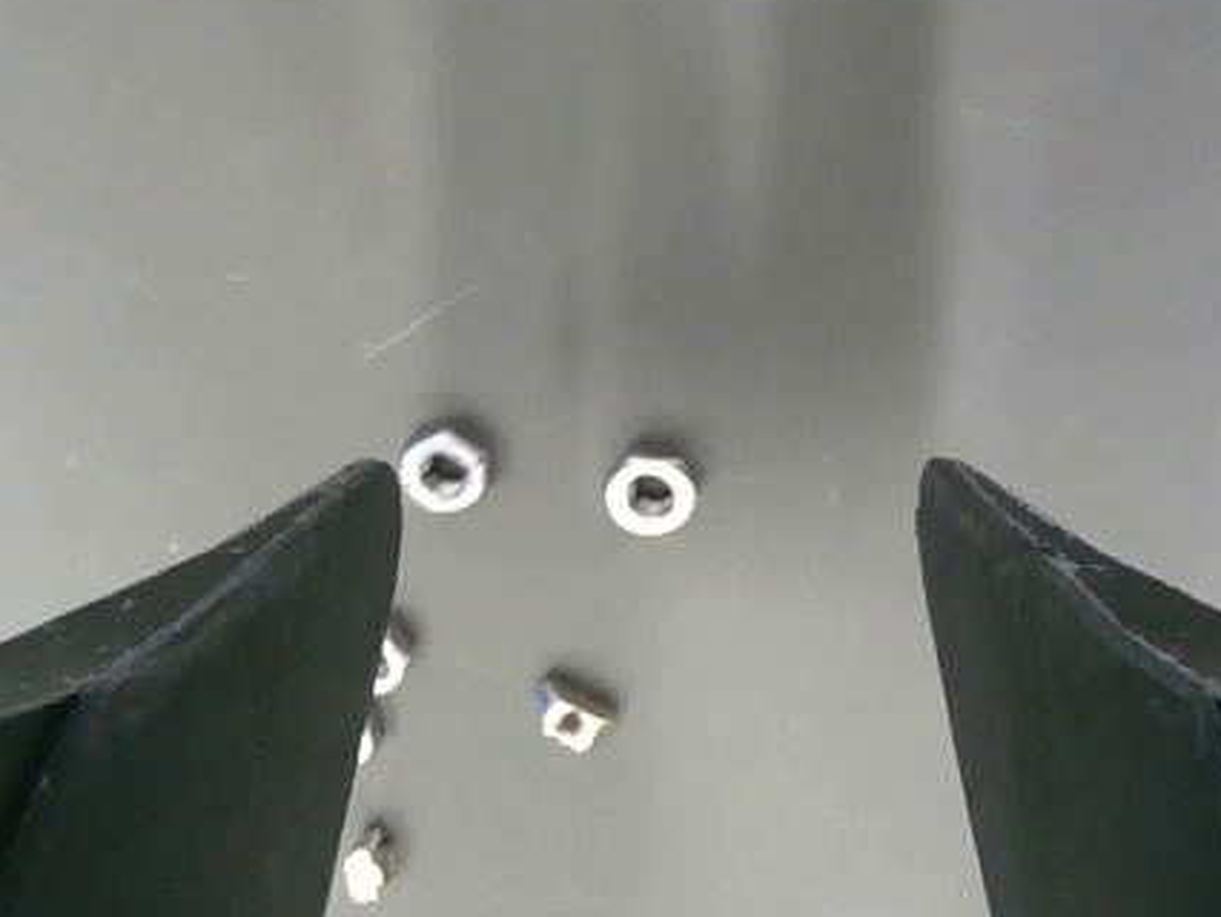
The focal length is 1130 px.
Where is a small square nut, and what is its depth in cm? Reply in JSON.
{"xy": [574, 712], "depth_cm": 19.8}
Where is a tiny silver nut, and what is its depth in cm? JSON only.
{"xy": [445, 465], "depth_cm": 18.5}
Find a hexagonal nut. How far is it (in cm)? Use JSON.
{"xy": [371, 866], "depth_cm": 21.3}
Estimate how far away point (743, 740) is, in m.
0.20
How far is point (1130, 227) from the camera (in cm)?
16.3
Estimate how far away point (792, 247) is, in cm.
16.8
